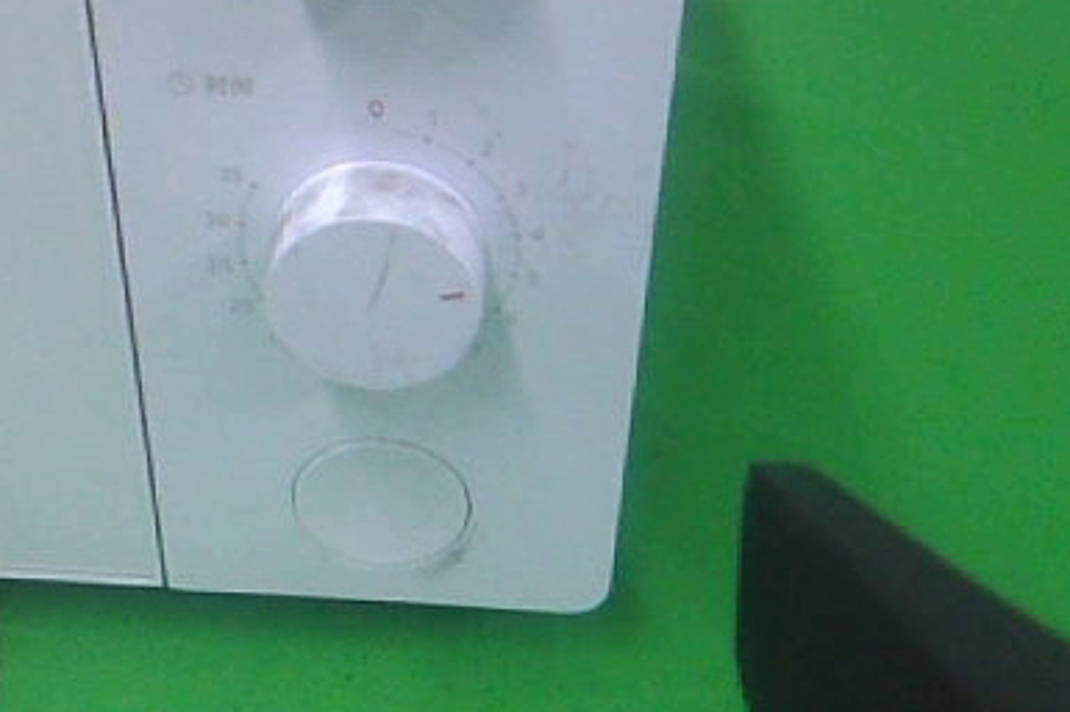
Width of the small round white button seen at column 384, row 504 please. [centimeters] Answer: 3.5cm
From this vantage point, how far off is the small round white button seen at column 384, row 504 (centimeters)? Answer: 27.1cm
